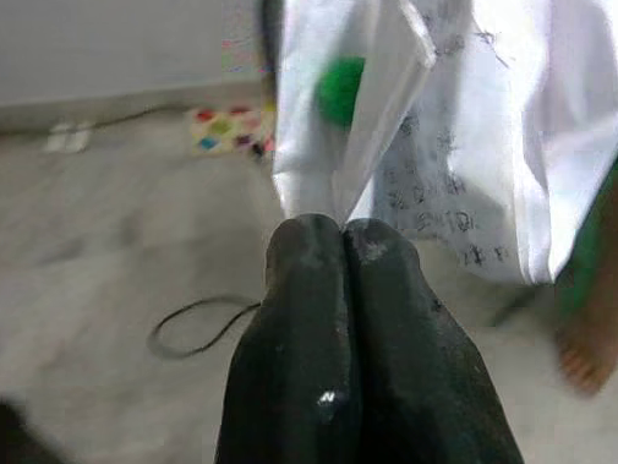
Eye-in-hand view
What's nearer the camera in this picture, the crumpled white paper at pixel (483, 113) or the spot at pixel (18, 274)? The crumpled white paper at pixel (483, 113) sits closer.
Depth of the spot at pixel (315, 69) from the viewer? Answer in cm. Looks like 13.1 centimetres.
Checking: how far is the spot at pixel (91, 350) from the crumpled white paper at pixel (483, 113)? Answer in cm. I get 92.4 centimetres.
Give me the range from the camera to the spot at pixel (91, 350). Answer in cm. 88.6 centimetres.
